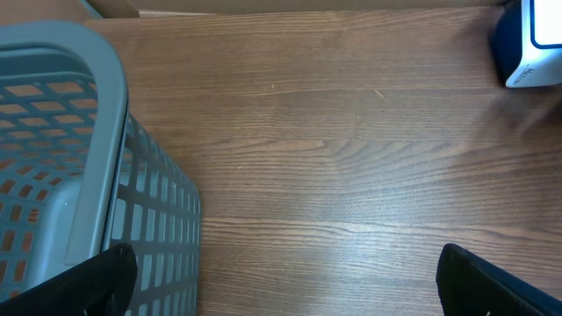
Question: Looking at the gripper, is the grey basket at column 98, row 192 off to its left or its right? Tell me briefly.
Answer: Hmm, left.

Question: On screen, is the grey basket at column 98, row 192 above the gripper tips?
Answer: Yes.

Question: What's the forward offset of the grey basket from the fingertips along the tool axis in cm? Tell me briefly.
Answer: Still 5.5 cm.

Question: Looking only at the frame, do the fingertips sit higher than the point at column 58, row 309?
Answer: Yes.

